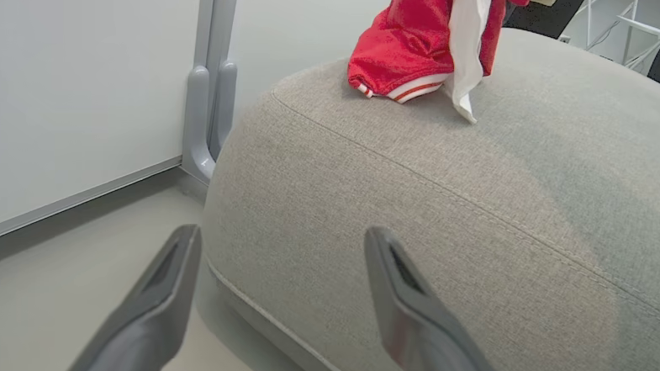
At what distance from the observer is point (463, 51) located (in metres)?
0.355

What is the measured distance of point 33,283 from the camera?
48.4 centimetres

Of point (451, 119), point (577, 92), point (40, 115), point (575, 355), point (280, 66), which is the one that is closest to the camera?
point (575, 355)

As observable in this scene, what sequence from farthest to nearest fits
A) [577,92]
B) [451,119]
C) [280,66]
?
[280,66] > [577,92] > [451,119]

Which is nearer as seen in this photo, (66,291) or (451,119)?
(451,119)

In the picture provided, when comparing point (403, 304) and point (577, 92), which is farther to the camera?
point (577, 92)

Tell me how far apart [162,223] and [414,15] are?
1.636 feet

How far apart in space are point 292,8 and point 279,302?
0.587m

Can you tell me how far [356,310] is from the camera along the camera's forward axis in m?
0.364

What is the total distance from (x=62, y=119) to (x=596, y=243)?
1.849 ft

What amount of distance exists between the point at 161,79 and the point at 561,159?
1.684 feet

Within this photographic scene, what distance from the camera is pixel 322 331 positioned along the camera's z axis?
395 millimetres

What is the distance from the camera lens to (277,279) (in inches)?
15.91

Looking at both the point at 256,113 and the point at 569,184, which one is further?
the point at 256,113

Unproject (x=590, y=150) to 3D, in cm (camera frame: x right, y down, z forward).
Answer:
(23.4, -3.1, 40.1)

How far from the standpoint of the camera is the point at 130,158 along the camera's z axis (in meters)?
0.608

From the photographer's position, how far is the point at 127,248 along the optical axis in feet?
1.922

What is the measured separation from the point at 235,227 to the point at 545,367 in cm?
29.0

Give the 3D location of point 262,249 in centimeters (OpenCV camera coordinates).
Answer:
(-6.7, 6.4, 40.3)

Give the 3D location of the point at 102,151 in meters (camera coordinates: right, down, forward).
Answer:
(-0.326, -0.052, 0.554)

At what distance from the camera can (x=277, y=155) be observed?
1.247ft

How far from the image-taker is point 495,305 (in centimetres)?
31.0

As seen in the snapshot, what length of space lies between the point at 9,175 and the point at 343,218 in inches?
16.26
